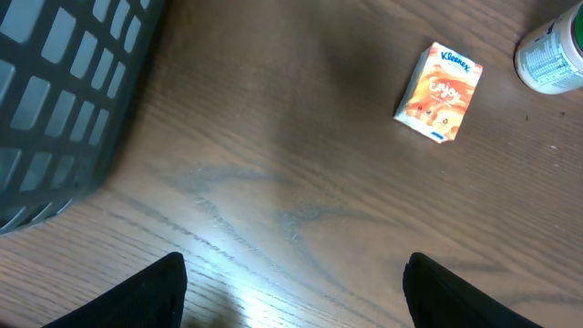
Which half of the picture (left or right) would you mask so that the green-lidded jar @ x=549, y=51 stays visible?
Left.

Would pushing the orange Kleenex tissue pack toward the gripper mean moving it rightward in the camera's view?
No.

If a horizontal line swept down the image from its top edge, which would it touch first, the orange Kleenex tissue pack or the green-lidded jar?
The green-lidded jar.

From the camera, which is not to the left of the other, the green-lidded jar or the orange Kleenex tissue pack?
The green-lidded jar.

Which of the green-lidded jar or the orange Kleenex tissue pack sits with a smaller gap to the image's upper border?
The green-lidded jar.

